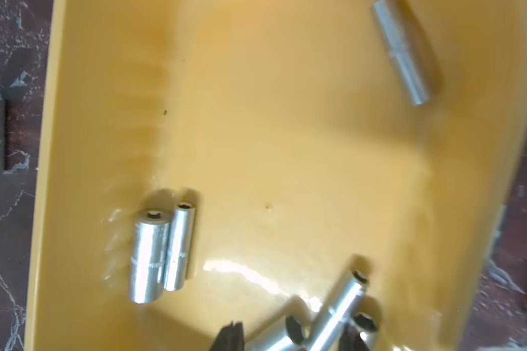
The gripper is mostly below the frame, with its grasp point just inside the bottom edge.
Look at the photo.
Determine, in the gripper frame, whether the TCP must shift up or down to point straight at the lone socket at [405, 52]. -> You'd move up.
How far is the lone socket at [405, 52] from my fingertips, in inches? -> Around 4.6 in, I'd say.
